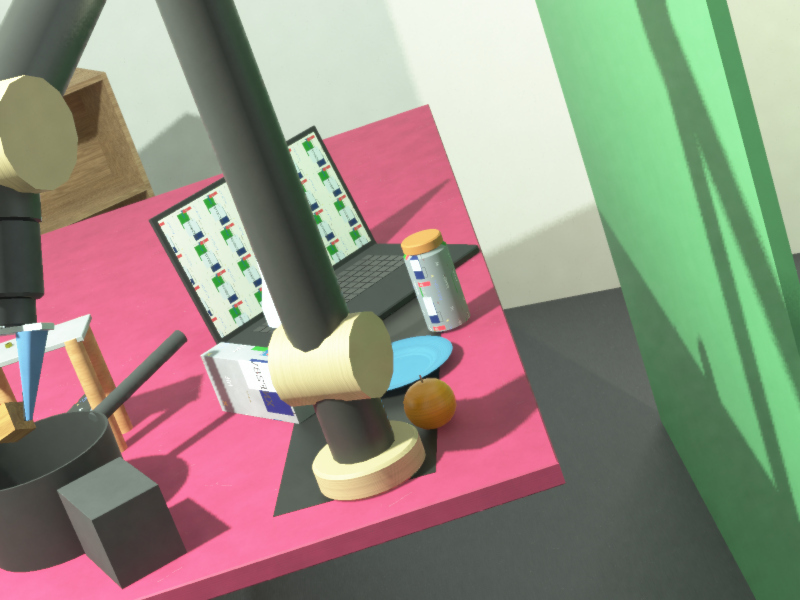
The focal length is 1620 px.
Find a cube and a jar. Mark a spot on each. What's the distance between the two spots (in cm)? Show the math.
Cube: at (13, 422), depth ≈ 138.3 cm
Jar: at (435, 281), depth ≈ 221.7 cm
Offset in the image plane ≈ 40.0 cm
Depth offset = 221.7 − 138.3 = 83.4 cm
Straight-line distance = √(offset in the image plane² + depth offset²) = √(40.0² + 83.4²) = 92.5 cm
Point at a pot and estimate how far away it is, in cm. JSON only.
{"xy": [50, 446], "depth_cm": 212.4}
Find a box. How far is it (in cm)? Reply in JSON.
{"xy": [122, 522], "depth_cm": 184.0}
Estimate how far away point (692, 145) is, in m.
2.007
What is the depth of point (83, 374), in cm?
219.2
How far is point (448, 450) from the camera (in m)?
1.911
